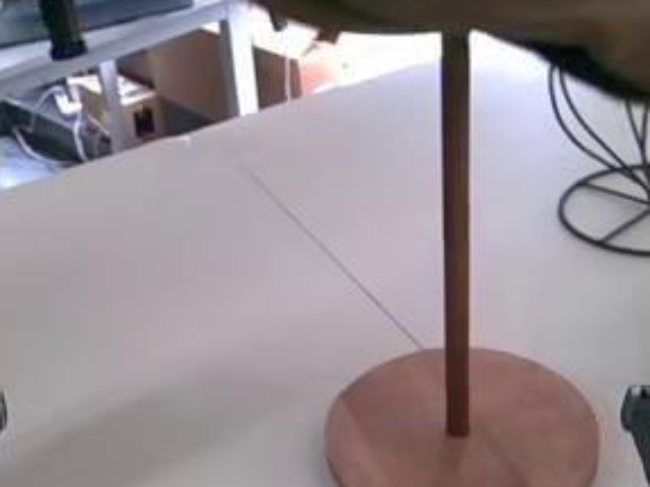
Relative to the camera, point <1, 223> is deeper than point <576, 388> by 10.4 inches.
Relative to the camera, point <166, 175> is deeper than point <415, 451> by 13.2 inches.
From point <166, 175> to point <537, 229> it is 12.8 inches.
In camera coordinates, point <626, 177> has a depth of 28.2 inches.
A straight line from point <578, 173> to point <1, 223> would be 18.7 inches long.
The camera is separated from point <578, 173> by 28.6 inches.
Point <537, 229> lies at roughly 26.1 inches from the camera.
